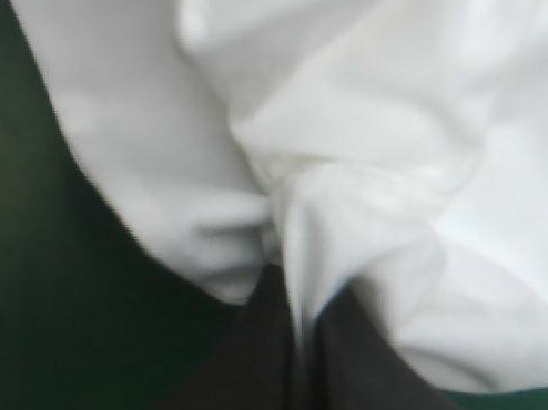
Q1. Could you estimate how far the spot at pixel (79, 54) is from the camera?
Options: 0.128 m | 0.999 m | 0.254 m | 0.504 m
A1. 0.128 m

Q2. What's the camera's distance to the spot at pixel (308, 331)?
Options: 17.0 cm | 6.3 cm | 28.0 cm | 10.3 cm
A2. 10.3 cm

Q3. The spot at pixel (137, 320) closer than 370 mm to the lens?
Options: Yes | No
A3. Yes

